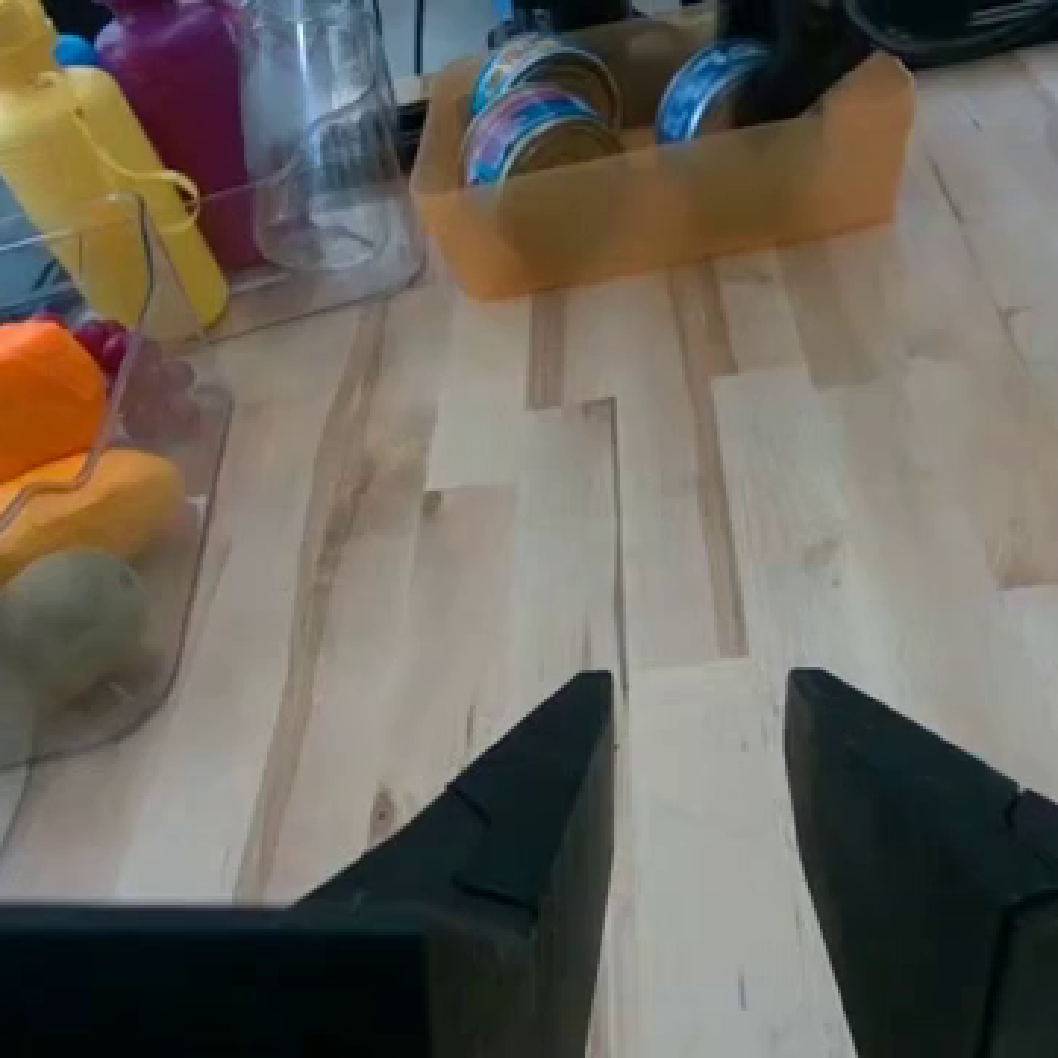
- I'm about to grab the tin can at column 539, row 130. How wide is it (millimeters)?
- 70 mm
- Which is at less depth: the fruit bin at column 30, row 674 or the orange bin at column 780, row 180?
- the fruit bin
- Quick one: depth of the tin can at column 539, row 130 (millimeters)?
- 467 mm
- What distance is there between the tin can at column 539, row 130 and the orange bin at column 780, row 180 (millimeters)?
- 121 mm
